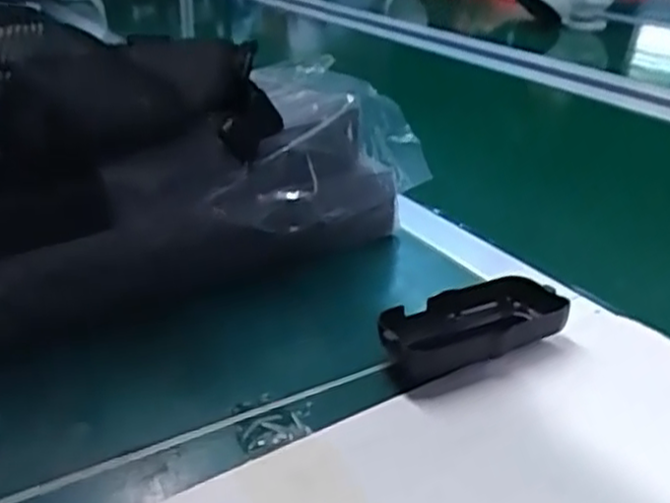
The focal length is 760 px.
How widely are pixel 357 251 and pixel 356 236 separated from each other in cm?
1.3

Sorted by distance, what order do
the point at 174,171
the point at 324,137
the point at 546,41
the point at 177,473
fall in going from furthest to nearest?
the point at 546,41
the point at 324,137
the point at 174,171
the point at 177,473

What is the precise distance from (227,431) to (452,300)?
15.3 cm

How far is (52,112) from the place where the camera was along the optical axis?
41.6cm

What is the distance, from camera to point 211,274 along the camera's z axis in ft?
1.692

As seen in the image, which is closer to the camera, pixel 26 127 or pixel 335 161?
pixel 26 127

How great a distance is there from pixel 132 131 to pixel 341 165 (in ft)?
0.543

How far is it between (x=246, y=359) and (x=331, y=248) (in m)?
0.099

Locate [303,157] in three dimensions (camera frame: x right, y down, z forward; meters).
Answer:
(-0.020, -0.062, 0.497)

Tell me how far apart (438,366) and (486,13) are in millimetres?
1548

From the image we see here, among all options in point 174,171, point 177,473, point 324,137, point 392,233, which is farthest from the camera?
point 392,233

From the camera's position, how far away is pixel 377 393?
1.322 ft

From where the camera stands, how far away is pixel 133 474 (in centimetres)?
35.0

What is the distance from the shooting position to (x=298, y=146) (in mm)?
509

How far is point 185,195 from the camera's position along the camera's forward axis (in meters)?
0.500

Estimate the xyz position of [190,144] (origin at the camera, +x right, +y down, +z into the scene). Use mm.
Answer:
(-89, -66, 471)

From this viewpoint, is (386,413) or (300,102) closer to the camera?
(386,413)

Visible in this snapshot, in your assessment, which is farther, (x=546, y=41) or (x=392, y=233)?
(x=546, y=41)

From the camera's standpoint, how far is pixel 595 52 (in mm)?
1421

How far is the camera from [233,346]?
535 mm

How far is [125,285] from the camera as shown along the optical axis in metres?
0.503

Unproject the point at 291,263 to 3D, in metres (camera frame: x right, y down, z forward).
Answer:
(-0.031, 0.009, 0.531)

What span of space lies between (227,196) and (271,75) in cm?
16.7
